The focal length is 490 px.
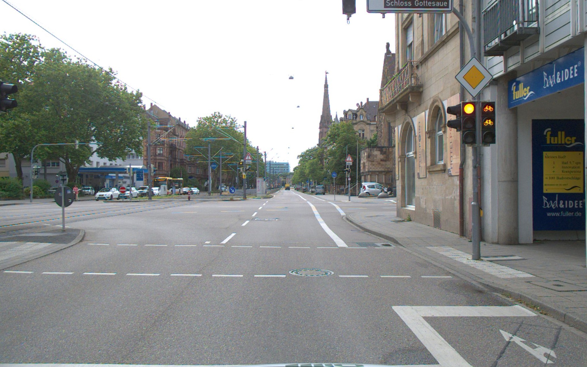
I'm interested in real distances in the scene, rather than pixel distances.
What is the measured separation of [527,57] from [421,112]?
731 centimetres

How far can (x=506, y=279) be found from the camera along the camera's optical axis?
7817mm

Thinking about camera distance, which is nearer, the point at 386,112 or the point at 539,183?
the point at 539,183

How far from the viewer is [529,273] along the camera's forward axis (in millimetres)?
8234

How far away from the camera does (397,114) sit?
21696mm

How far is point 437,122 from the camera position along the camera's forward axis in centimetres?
1673

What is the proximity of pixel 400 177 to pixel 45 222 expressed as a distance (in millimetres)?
14498

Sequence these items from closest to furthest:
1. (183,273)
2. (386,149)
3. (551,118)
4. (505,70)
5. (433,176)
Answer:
(183,273) < (505,70) < (551,118) < (433,176) < (386,149)

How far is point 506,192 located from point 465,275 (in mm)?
4645

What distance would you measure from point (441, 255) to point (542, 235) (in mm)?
3875

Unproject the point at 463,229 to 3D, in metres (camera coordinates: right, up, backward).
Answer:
(4.53, -1.29, -13.57)

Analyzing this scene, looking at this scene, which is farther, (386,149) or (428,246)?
(386,149)

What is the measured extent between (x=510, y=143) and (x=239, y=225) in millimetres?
10109

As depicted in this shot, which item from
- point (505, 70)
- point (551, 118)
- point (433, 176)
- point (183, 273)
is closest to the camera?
point (183, 273)

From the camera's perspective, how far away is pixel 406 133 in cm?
2082

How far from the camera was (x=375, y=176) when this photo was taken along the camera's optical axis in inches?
2855

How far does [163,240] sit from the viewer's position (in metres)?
13.3

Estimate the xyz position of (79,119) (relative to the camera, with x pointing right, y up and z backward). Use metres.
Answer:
(-29.39, 7.82, -66.14)

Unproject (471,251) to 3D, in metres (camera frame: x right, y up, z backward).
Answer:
(3.91, -1.53, -11.15)

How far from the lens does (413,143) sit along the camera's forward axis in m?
19.9

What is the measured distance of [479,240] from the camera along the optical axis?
12679 millimetres

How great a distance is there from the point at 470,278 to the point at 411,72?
11.0 meters

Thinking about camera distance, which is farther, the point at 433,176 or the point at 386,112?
the point at 386,112
